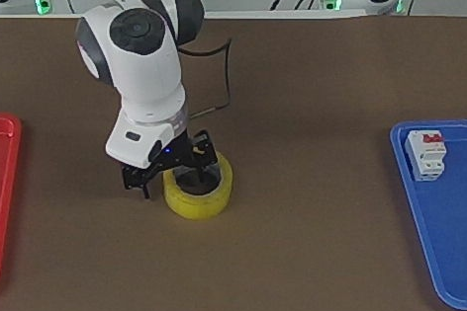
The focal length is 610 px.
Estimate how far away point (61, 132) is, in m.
1.072
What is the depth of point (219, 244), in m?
0.952
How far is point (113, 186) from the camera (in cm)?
101.0
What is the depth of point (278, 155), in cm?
105.2
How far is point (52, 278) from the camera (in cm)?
91.4
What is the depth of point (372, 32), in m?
1.224
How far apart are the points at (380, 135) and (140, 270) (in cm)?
48.6
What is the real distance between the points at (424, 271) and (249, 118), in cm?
38.6
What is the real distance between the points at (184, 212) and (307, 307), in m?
0.237
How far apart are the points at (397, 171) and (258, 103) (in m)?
0.270
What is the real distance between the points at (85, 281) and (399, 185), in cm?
53.3
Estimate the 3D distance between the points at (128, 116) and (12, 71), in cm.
42.9
